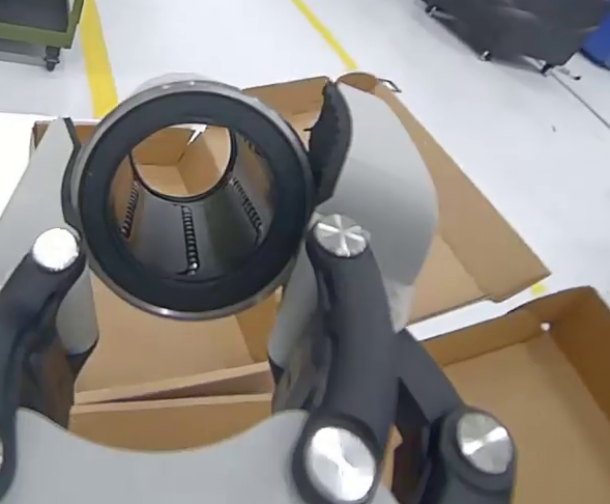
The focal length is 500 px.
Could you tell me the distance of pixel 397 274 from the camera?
99 mm

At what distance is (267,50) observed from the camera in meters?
2.252

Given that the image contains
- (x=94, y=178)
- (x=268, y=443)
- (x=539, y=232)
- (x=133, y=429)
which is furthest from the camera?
(x=539, y=232)

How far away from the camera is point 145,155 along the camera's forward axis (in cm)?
61.4

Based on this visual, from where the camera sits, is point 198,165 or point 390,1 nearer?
point 198,165

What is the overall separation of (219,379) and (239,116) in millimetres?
377

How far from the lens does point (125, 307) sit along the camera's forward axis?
0.507m

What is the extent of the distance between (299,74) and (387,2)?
1.776m

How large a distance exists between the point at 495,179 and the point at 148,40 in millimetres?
1738

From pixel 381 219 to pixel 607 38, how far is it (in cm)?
518.6

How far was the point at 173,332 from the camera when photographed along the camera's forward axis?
0.518 m

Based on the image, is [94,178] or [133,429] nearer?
[94,178]

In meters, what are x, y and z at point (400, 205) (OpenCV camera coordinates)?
(0.017, -0.009, 0.099)

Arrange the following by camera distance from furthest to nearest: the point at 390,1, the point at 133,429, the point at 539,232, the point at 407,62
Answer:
the point at 390,1
the point at 407,62
the point at 539,232
the point at 133,429

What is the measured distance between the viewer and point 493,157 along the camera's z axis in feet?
8.890

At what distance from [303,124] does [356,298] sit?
0.598m

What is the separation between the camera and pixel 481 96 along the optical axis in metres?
3.192

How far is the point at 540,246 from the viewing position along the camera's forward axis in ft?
7.667

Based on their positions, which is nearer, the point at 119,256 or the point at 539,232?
the point at 119,256

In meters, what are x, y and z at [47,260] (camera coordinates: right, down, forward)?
(-0.044, 0.003, 0.080)

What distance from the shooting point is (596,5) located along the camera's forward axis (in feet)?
10.687

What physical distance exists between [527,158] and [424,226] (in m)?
3.075

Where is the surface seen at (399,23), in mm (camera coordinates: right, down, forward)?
(676, -1549, 3389)
